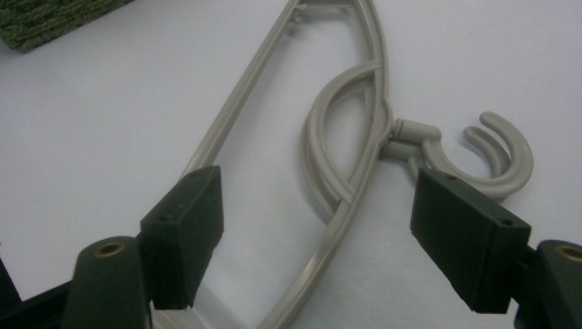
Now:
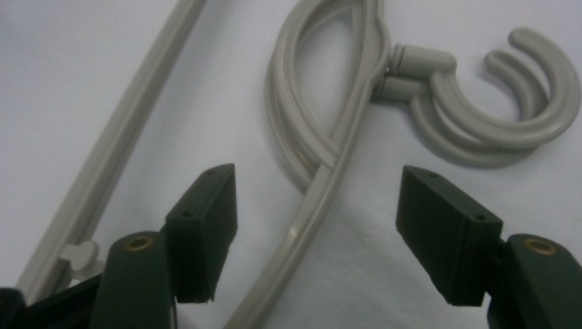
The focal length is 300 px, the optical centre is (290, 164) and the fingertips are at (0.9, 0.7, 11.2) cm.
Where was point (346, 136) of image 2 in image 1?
[361, 181]
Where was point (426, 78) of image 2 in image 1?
[419, 144]
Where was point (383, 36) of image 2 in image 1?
[388, 112]
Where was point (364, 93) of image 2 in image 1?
[374, 151]
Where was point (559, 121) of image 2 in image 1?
[519, 178]
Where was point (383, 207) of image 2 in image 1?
[388, 238]
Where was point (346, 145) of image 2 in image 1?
[361, 188]
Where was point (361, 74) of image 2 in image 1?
[372, 137]
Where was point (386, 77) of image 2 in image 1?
[390, 141]
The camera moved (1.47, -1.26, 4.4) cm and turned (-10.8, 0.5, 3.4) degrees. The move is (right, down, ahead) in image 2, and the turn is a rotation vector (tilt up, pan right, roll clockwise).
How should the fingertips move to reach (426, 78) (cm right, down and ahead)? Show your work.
Same point in image 1: (419, 144)
Lens distortion: small
With the camera's turn undone = (419, 144) rotated by (10.8, -0.5, -3.4) degrees = (417, 78)
Parallax in x = 417 - 426 = -9 px, too small to triangulate
Estimated depth ≈ 13.8 cm
Right of the camera = (x - centre x) · depth / focal length = (426 - 290) · 13.8 / 300 = 6.3 cm
Down from the camera = (y - centre y) · depth / focal length = (78 - 164) · 13.8 / 300 = -4.0 cm
From the fingertips = (right, down, depth) - fingertips = (6.3, -4.0, 13.8) - (0.9, 0.7, 11.2) = (5.4, -4.7, 2.6) cm
Would the fingertips close on that exact spot? no
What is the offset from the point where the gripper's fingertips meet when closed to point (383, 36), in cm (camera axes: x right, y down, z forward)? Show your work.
Same point in image 1: (388, 112)
Lens distortion: small
With the camera's turn undone = (388, 112) rotated by (10.8, -0.5, -3.4) degrees = (385, 45)
Parallax in y = 45 - 36 = 9 px, too small to triangulate
Estimated depth ≈ 14.1 cm
Right of the camera = (x - centre x) · depth / focal length = (383 - 290) · 14.1 / 300 = 4.4 cm
Down from the camera = (y - centre y) · depth / focal length = (36 - 164) · 14.1 / 300 = -6.0 cm
From the fingertips = (right, down, depth) - fingertips = (4.4, -6.0, 14.1) - (0.9, 0.7, 11.2) = (3.5, -6.7, 2.9) cm
Would the fingertips close on that exact spot? no
